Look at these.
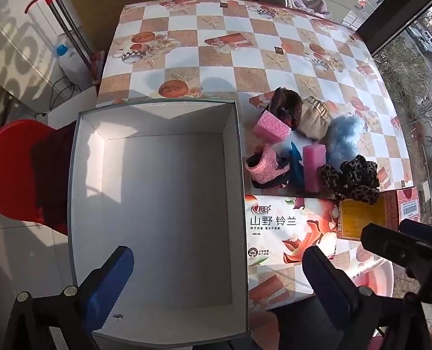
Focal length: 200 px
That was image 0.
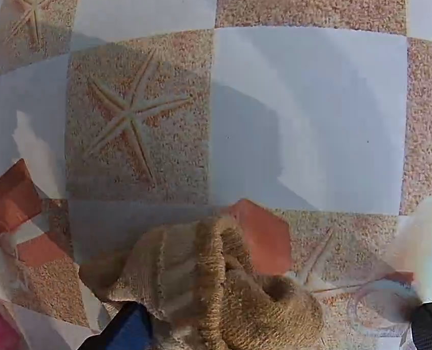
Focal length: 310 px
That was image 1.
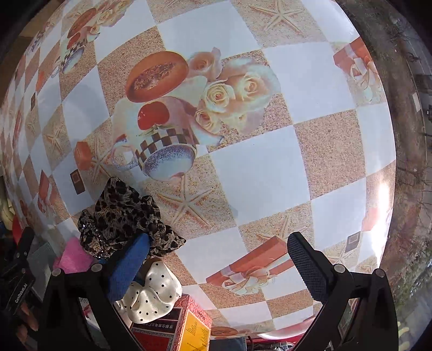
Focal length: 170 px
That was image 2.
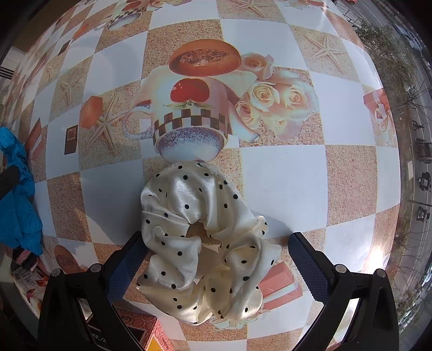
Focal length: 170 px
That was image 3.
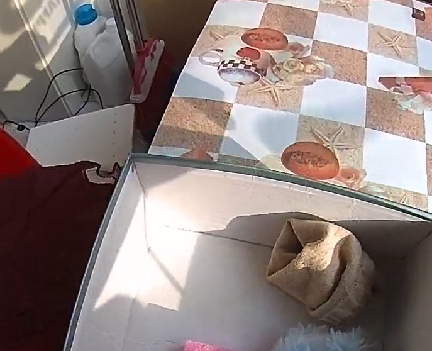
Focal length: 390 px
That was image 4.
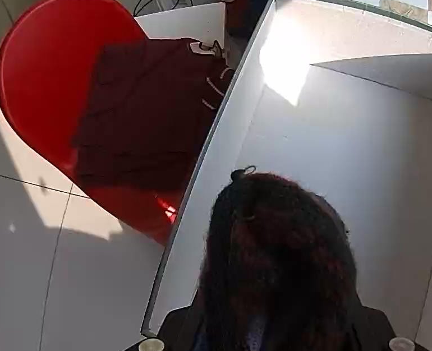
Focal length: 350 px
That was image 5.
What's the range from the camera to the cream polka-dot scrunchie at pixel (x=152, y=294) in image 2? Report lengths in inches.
4.8 inches
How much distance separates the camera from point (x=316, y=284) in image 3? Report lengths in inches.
2.5 inches
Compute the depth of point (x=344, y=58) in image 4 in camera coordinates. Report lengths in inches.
16.5 inches
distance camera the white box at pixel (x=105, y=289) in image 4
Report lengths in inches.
8.8 inches
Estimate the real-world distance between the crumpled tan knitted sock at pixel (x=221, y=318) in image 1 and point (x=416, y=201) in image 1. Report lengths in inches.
2.9 inches
